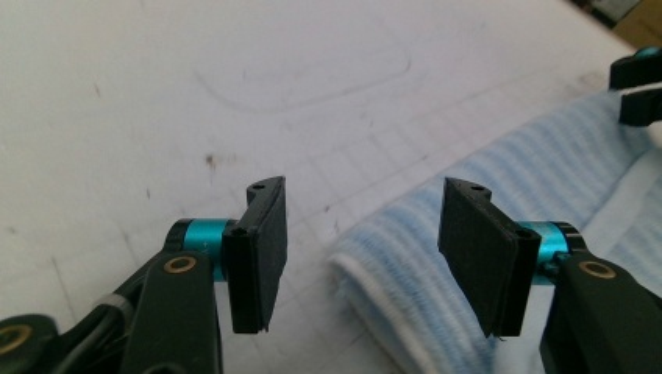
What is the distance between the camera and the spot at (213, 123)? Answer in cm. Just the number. 15.3
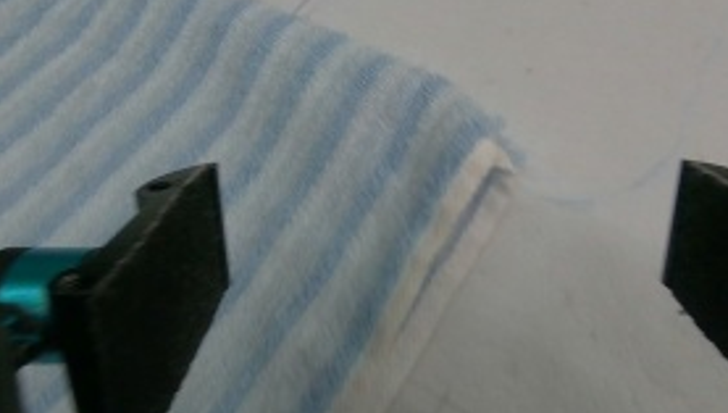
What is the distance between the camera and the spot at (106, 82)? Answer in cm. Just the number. 19.8
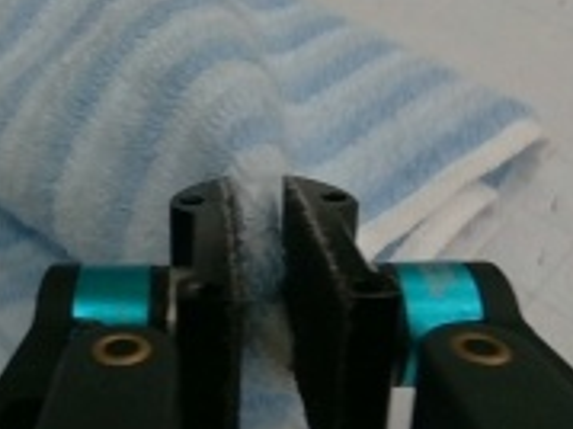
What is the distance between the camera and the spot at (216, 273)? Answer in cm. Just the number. 7.7
